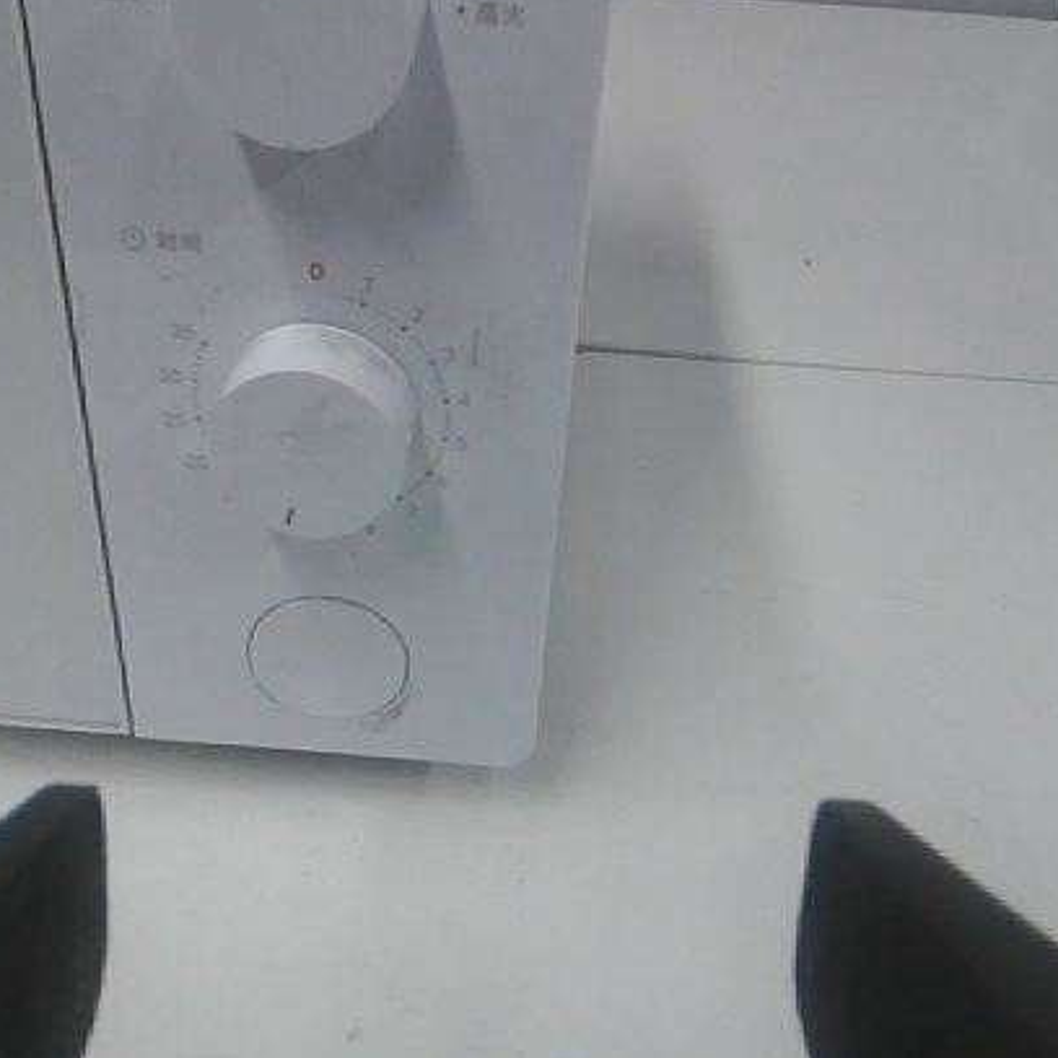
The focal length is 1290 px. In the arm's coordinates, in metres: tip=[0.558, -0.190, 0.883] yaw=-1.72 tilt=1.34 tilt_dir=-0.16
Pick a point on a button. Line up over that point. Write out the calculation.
Button: pixel (330, 657)
Spot straight below the gripper: below the picture
Error right in the picture ≈ -0.022 m
Error up in the picture ≈ 0.136 m
Picture right, in the arm's axes = (cos(yaw), sin(yaw)) = (cos(-1.72), sin(-1.72)) = (-0.149, -0.989)
Picture up, in the arm's axes = (-sin(yaw), cos(yaw)) = (0.989, -0.149)
Move = error right · picture right + error up · picture up = -0.022 · (-0.149, -0.989) + 0.136 · (0.989, -0.149) = (0.138, 0.001) m
Goal = tip + move = (0.558, -0.190) + (0.138, 0.001) = (0.696, -0.189) m
Distance to move = √(0.138² + 0.001²) = 0.138 m
Lined up to begin with (within 0.02 m)? 0.138 ≥ 0.02, so no
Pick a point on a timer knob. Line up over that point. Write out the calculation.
Timer knob: pixel (317, 413)
Spot straight below the gripper: below the picture
Error right in the picture ≈ -0.024 m
Error up in the picture ≈ 0.120 m
Picture right, in the arm's axes = (cos(yaw), sin(yaw)) = (cos(-1.72), sin(-1.72)) = (-0.149, -0.989)
Picture up, in the arm's axes = (-sin(yaw), cos(yaw)) = (0.989, -0.149)
Move = error right · picture right + error up · picture up = -0.024 · (-0.149, -0.989) + 0.120 · (0.989, -0.149) = (0.122, 0.006) m
Goal = tip + move = (0.558, -0.190) + (0.122, 0.006) = (0.680, -0.184) m
Distance to move = √(0.122² + 0.006²) = 0.122 m
Lined up to begin with (within 0.02 m)? 0.122 ≥ 0.02, so no
